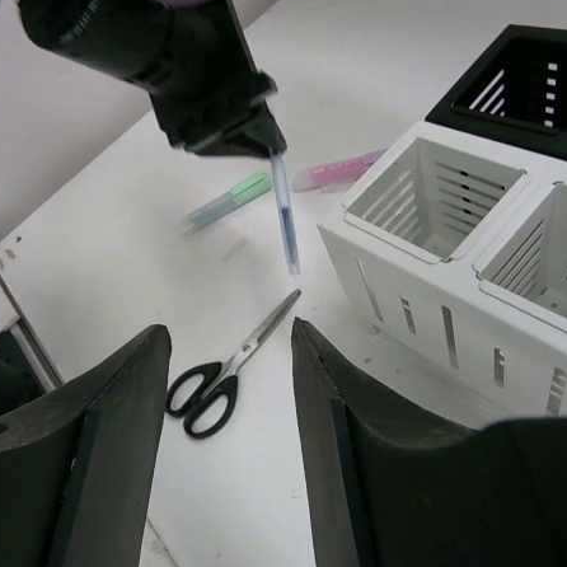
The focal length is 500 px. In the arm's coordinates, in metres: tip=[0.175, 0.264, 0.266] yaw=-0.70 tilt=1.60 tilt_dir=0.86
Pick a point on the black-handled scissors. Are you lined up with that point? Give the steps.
Black-handled scissors: pixel (221, 382)
Spot straight below the gripper: (387, 533)
Error right in the picture: about -0.114 m
Error up in the picture: about 0.126 m
Picture right, in the arm's axes = (cos(yaw), sin(yaw)) = (cos(-0.70), sin(-0.70)) = (0.765, -0.644)
Picture up, in the arm's axes = (-sin(yaw), cos(yaw)) = (0.644, 0.765)
Move = error right * picture right + error up * picture up = -0.114 * (0.765, -0.644) + 0.126 * (0.644, 0.765) = (-0.006, 0.170) m
Goal = tip + move = (0.175, 0.264) + (-0.006, 0.170) = (0.169, 0.434) m
Distance to move = sqrt((-0.006)^2 + 0.170^2) = 0.170 m
Lined up (within 0.02 m)? 0.170 >= 0.02, so no
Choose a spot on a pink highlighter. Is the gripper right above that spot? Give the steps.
Pink highlighter: pixel (334, 176)
Spot straight below the gripper: (387, 533)
Error right in the picture: about 0.011 m, ignoring height (the point only appears left of the landing spot because of the viewpoint)
Error up in the picture: about 0.325 m
Picture right, in the arm's axes = (cos(yaw), sin(yaw)) = (cos(-0.70), sin(-0.70)) = (0.765, -0.644)
Picture up, in the arm's axes = (-sin(yaw), cos(yaw)) = (0.644, 0.765)
Move = error right * picture right + error up * picture up = 0.011 * (0.765, -0.644) + 0.325 * (0.644, 0.765) = (0.218, 0.242) m
Goal = tip + move = (0.175, 0.264) + (0.218, 0.242) = (0.393, 0.506) m
Distance to move = sqrt(0.218^2 + 0.242^2) = 0.326 m
Lined up (within 0.02 m)? 0.326 >= 0.02, so no
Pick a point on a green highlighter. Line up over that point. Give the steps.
Green highlighter: pixel (254, 184)
Spot straight below the gripper: (387, 533)
Error right in the picture: about -0.074 m
Error up in the picture: about 0.343 m
Picture right, in the arm's axes = (cos(yaw), sin(yaw)) = (cos(-0.70), sin(-0.70)) = (0.765, -0.644)
Picture up, in the arm's axes = (-sin(yaw), cos(yaw)) = (0.644, 0.765)
Move = error right * picture right + error up * picture up = -0.074 * (0.765, -0.644) + 0.343 * (0.644, 0.765) = (0.164, 0.310) m
Goal = tip + move = (0.175, 0.264) + (0.164, 0.310) = (0.339, 0.574) m
Distance to move = sqrt(0.164^2 + 0.310^2) = 0.351 m
Lined up already (within 0.02 m)? 0.351 >= 0.02, so no
